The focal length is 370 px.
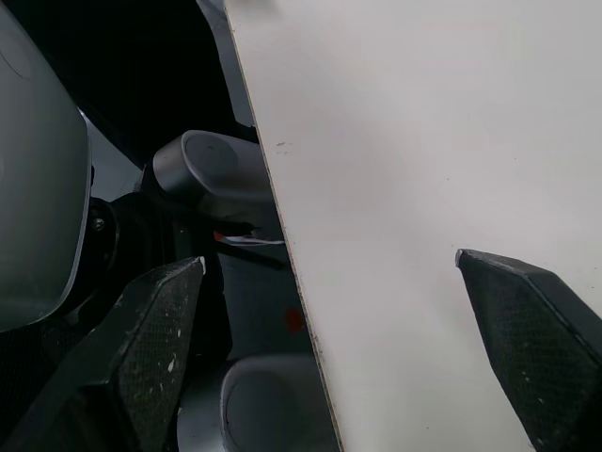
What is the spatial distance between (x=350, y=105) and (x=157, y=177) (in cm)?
27.1

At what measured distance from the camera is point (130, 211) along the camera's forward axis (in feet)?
1.027

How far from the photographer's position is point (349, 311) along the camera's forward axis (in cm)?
14.0

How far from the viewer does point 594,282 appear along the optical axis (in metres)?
0.120

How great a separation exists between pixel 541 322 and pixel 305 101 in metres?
0.160

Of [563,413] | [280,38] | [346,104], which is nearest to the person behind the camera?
[563,413]

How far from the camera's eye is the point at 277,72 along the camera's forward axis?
21.4 cm

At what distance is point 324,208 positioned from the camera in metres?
0.167

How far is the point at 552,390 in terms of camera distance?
0.215ft

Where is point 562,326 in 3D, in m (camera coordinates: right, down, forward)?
(0.046, 0.017, 0.063)

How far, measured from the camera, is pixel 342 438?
120 mm

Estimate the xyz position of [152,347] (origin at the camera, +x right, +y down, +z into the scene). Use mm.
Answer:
(-27, 22, 69)

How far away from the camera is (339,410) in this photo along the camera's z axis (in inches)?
4.91

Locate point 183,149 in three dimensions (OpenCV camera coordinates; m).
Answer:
(-0.115, -0.080, 0.384)

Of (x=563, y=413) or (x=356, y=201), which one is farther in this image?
(x=356, y=201)

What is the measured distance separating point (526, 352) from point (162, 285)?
75 millimetres

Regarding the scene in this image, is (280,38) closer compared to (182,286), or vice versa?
(182,286)

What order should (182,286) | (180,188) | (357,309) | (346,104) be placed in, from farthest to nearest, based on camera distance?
(180,188), (346,104), (357,309), (182,286)

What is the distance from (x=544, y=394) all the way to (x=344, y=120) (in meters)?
0.145

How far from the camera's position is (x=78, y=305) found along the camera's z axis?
0.856 feet

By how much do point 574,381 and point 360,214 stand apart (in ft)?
0.343

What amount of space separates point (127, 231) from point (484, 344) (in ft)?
0.896
